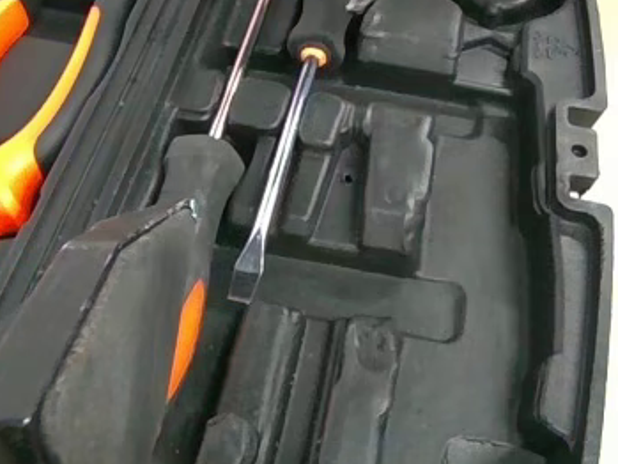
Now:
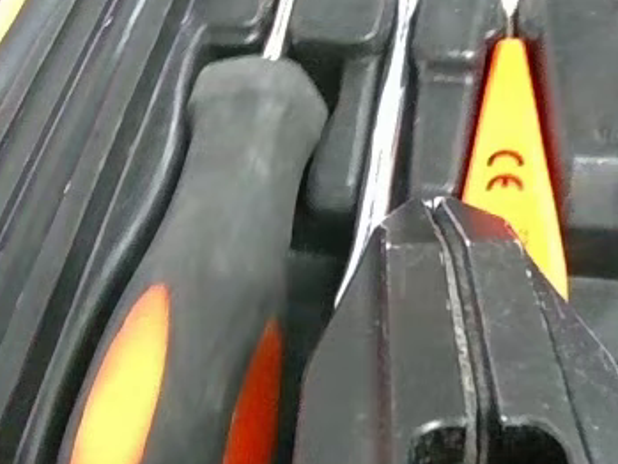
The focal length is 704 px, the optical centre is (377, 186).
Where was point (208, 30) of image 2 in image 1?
[179, 111]
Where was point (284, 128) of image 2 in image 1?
[217, 178]
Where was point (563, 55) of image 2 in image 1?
[381, 149]
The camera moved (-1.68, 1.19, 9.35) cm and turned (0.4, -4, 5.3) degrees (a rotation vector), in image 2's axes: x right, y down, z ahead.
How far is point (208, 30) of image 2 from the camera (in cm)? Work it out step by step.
Match in image 1: (179, 111)
Lens distortion: small
With the camera's turn undone = (179, 111) rotated by (-0.4, 4, -5.3) degrees = (225, 133)
Parallax in y = 133 - 30 = 103 px
Pixels from centre = 133 - 186 = -53 px
Depth = (focal length * move down - pixels from centre * move ahead) / parallax = (704 * 1.19 - (-53) * 9.35) / 103 = (837.76 - (-495.55)) / 103 = 1333.31 / 103 = 12.9 cm
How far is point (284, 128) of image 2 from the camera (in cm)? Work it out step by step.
Match in image 1: (217, 178)
Lens distortion: small
With the camera's turn undone = (217, 178) rotated by (-0.4, 4, -5.3) degrees = (268, 195)
Parallax in y = 195 - 128 = 67 px
Pixels from centre = 195 - 186 = 9 px
Depth = (focal length * move down - pixels from centre * move ahead) / parallax = (704 * 1.19 - 9 * 9.35) / 67 = (837.76 - 84.15) / 67 = 753.61 / 67 = 11.2 cm
